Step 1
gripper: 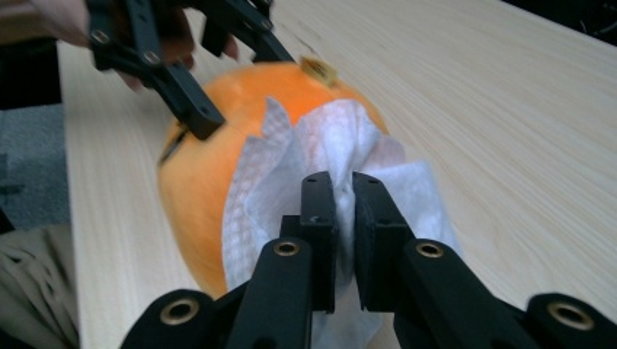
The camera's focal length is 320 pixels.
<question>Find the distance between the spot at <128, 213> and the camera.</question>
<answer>~22 cm</answer>
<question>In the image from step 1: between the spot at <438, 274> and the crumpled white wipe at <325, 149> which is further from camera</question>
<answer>the crumpled white wipe at <325, 149></answer>
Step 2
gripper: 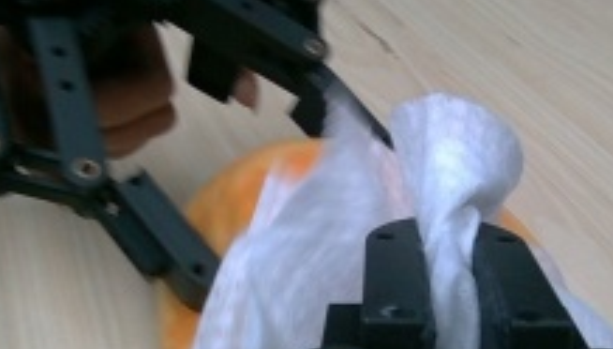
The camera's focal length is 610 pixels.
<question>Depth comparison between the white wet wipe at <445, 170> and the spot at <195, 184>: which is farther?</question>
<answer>the spot at <195, 184></answer>
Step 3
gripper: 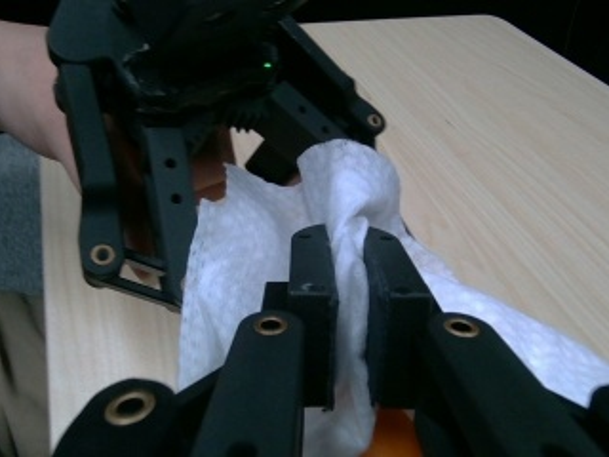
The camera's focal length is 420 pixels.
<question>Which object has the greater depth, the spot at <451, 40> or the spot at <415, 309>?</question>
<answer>the spot at <451, 40></answer>
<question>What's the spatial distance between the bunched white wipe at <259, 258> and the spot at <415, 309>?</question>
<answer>~4 cm</answer>
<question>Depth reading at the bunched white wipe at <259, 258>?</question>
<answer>~10 cm</answer>
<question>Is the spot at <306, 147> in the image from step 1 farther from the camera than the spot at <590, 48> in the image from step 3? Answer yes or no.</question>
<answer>no</answer>
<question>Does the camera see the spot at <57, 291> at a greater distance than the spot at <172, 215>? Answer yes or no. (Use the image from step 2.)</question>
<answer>yes</answer>
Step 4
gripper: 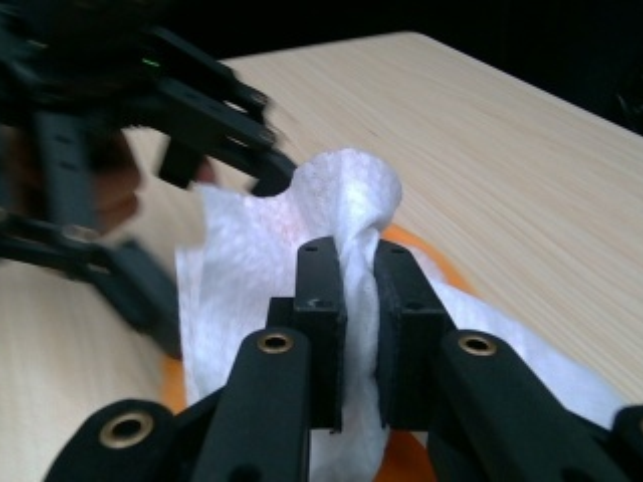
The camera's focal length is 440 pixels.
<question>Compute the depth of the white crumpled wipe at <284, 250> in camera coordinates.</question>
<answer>~13 cm</answer>
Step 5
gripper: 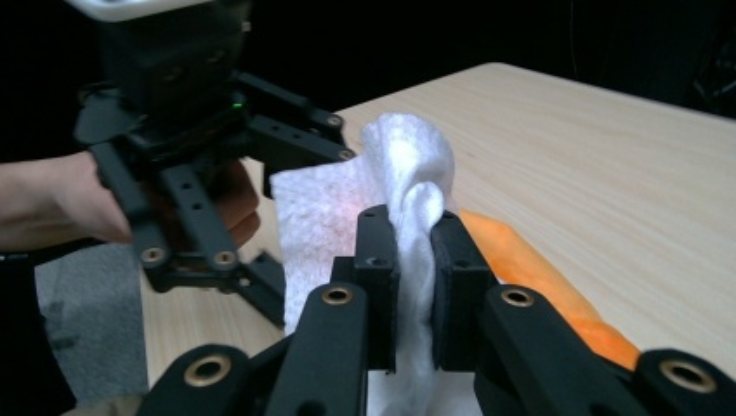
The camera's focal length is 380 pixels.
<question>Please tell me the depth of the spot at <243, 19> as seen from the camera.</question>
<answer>~15 cm</answer>
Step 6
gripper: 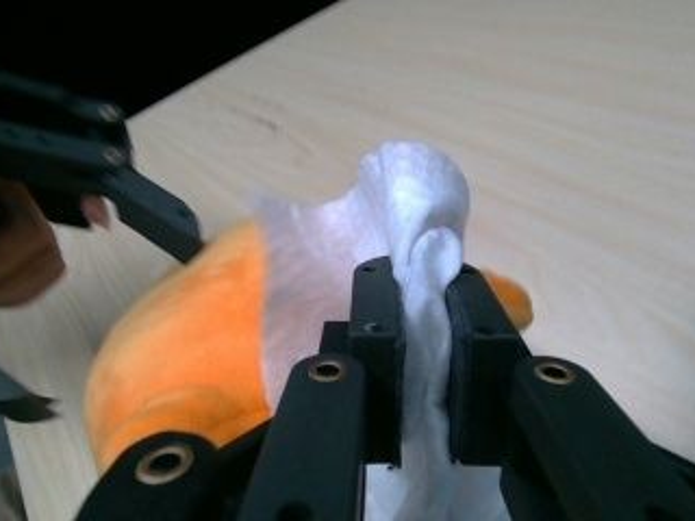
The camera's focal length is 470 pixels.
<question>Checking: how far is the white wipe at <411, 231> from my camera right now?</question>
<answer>~10 cm</answer>
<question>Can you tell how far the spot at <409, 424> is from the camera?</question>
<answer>~8 cm</answer>
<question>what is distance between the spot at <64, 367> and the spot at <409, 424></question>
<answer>~27 cm</answer>
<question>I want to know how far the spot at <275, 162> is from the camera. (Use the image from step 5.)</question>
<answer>~17 cm</answer>
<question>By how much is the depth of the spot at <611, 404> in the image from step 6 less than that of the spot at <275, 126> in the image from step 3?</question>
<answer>9 cm</answer>
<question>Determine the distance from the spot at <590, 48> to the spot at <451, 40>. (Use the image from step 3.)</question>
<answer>~115 cm</answer>
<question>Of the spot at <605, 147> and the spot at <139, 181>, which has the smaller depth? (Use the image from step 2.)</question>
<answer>the spot at <139, 181></answer>
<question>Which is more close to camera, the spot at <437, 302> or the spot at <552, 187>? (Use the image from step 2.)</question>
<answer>the spot at <437, 302></answer>
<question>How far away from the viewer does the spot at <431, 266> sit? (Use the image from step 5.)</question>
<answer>~9 cm</answer>
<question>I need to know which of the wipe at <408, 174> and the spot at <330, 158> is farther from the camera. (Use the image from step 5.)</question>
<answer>the spot at <330, 158></answer>
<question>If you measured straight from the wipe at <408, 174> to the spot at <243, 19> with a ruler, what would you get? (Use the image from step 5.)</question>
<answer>~10 cm</answer>
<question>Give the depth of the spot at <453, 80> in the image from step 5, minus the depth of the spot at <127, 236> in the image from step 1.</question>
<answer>41 cm</answer>
